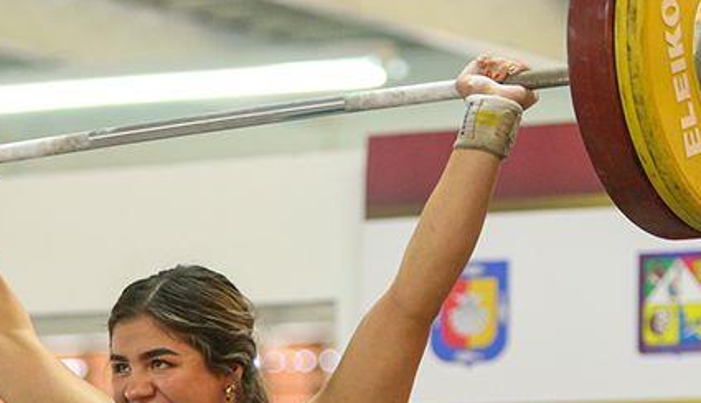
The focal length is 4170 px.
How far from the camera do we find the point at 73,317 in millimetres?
10196

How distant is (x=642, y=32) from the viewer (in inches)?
204

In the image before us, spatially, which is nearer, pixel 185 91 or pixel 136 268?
pixel 136 268

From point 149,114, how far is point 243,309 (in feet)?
38.2

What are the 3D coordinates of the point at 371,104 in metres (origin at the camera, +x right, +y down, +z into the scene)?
(0.03, -0.13, 5.72)

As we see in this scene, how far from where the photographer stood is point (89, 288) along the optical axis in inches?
398

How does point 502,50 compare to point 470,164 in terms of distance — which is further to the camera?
point 502,50

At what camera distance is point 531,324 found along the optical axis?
9162 millimetres

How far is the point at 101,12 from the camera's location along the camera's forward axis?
1800 centimetres

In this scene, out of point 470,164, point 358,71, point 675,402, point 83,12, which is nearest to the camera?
point 470,164

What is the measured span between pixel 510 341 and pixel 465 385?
0.49ft

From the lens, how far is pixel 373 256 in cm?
946

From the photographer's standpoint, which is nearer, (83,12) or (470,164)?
(470,164)

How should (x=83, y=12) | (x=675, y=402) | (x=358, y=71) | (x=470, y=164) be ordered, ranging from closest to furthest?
(x=470, y=164) < (x=675, y=402) < (x=358, y=71) < (x=83, y=12)

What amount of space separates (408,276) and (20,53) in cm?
1376

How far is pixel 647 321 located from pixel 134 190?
1.62 metres

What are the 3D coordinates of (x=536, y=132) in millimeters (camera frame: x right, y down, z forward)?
(414, -152, 9296)

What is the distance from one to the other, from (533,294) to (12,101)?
630 centimetres

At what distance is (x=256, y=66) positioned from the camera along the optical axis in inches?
601

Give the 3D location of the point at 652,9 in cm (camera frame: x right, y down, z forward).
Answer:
(38, -24, 523)

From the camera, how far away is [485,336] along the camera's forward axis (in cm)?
922

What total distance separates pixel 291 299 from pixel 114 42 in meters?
8.43

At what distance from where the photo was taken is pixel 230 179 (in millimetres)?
9902
